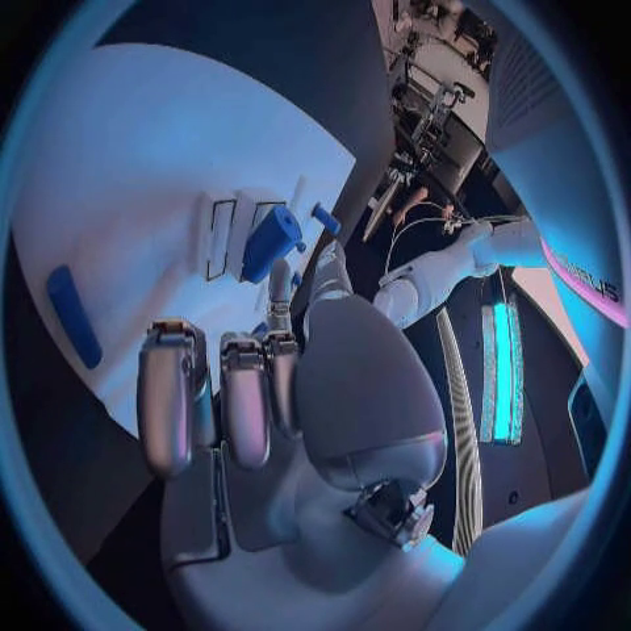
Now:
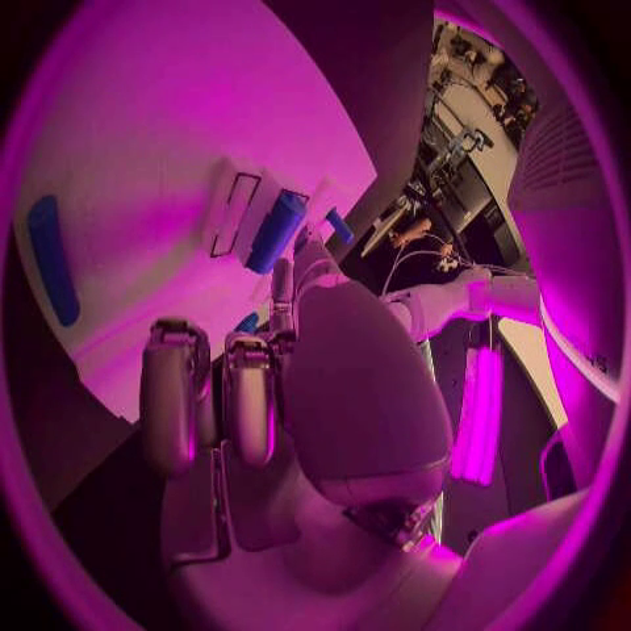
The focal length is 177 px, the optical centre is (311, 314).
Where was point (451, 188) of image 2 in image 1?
[440, 149]
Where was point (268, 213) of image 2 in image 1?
[250, 228]
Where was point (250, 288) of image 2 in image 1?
[252, 301]
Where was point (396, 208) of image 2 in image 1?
[389, 183]
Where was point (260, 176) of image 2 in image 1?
[236, 199]
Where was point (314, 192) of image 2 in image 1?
[293, 196]
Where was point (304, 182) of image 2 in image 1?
[280, 190]
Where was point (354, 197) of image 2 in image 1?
[337, 187]
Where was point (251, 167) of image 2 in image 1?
[226, 193]
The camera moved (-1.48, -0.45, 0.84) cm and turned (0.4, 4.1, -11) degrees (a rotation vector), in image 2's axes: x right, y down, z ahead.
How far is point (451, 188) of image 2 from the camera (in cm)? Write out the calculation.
In image 1: (440, 149)
Lens distortion: too large to triangulate
Depth ≈ 96.4 cm
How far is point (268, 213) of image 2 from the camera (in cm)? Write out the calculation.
In image 1: (250, 228)
Lens distortion: too large to triangulate
Depth ≈ 11.6 cm
